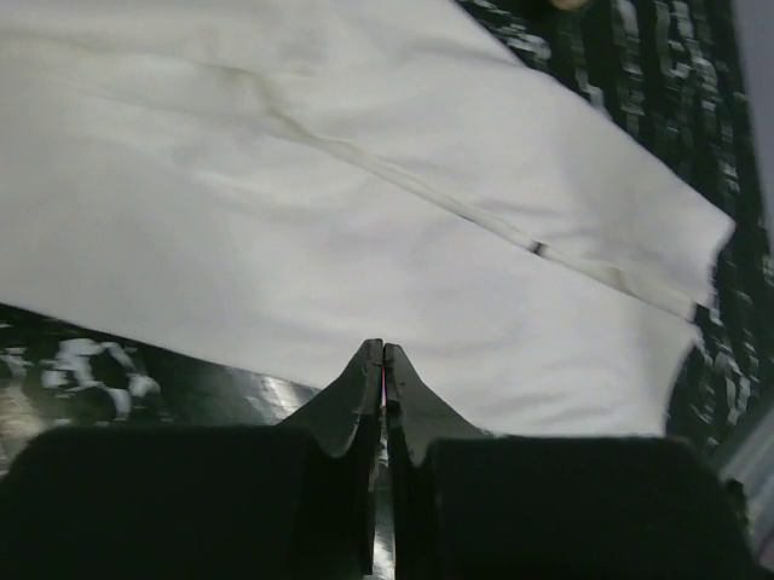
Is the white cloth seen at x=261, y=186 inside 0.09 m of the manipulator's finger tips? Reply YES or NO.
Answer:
NO
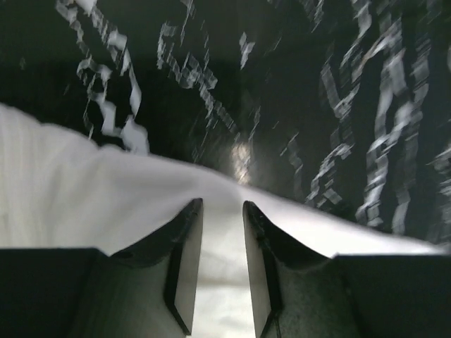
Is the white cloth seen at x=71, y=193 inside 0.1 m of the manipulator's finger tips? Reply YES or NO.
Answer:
YES
